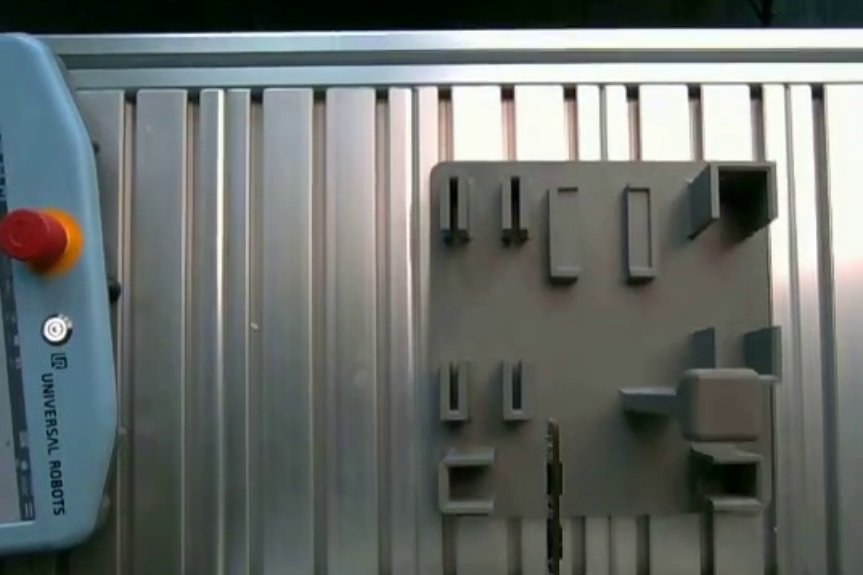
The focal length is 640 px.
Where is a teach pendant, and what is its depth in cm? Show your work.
Position in the image: (55, 413)
Opposite edges: (58, 61), (58, 548)
Span in pixels = 548 - 61 = 487 px
Physical span ~ 27.4 cm
Depth = focal length * physical span / span in pixels = 640 * 27.4 / 487 = 36.0 cm
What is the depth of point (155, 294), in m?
0.389
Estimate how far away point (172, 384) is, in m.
0.388
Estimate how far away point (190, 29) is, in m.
1.189
